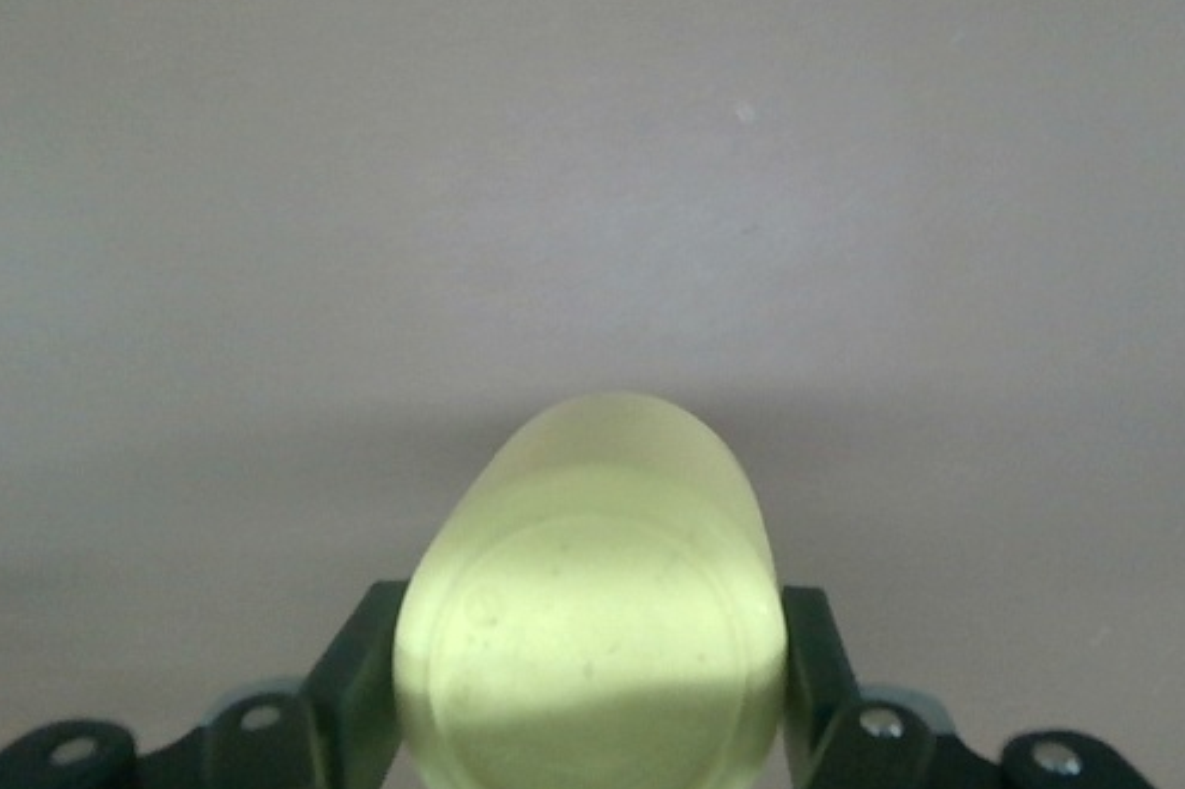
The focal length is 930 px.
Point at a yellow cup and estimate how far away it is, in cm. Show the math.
Position in the image: (593, 634)
Edges: (397, 628), (782, 628)
Span in the image = 782 − 397 = 385 px
Real span ≈ 5.4 cm
Distance = focal length × real span / span in the image = 930 × 5.4 / 385 = 13.0 cm
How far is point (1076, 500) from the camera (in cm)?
38.1
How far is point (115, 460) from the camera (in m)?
0.38
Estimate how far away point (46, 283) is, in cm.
37.7
